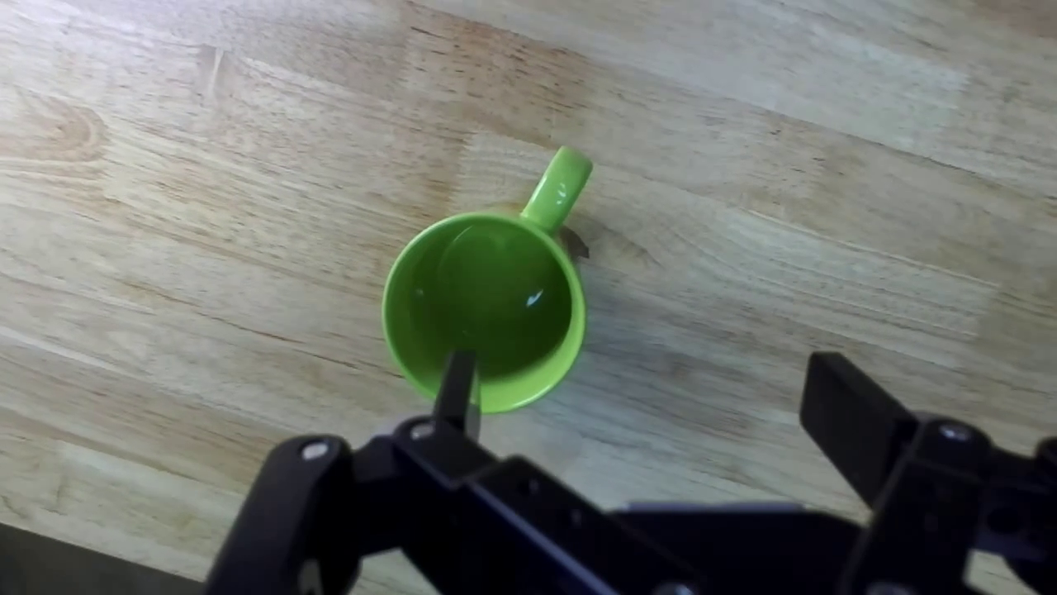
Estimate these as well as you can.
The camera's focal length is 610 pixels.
How far should the jaws open to grab the handle in millimeters?
17mm.

Check the length of the handle. Measure in millimeters.
38mm.

How far back from the lens is the handle in millimeters?
256mm.

Guess how far the cup is from the lens. Measure in millimeters.
346mm.

